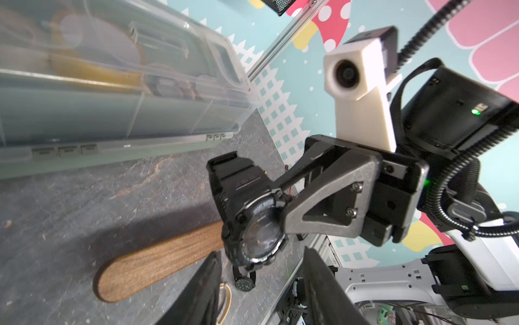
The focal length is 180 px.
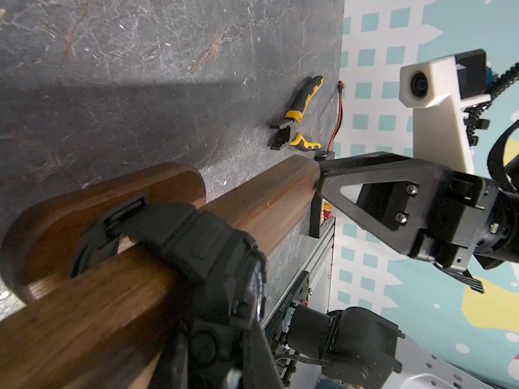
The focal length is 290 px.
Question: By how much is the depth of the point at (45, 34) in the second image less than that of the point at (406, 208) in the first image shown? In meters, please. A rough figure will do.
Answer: 0.03 m.

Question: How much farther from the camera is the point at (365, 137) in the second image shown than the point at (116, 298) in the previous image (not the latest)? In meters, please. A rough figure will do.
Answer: 0.43 m.

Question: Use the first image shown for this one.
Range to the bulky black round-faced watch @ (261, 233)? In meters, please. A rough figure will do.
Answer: 0.12 m.

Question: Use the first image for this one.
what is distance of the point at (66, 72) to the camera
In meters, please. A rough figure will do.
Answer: 0.18 m.

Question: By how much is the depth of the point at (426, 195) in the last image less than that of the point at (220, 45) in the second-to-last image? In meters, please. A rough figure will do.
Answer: 0.17 m.

